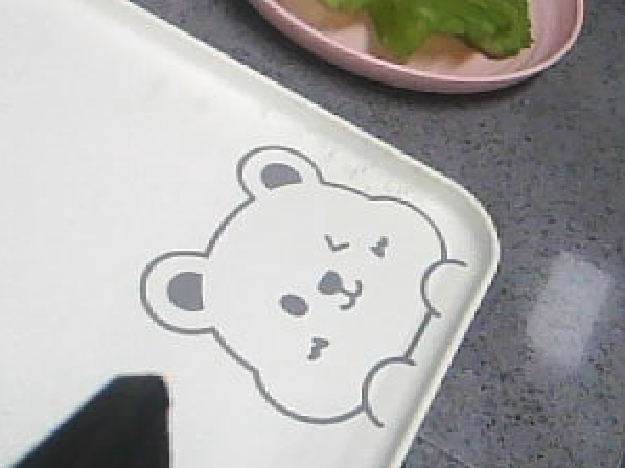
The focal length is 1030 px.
From the viewpoint of this photo, the surface at <210, 107> is 437 mm away.
The surface at <5, 406> lies at a distance from the surface at <531, 178> of about 246 mm.
The surface at <5, 406> appears at a camera distance of 333 mm.
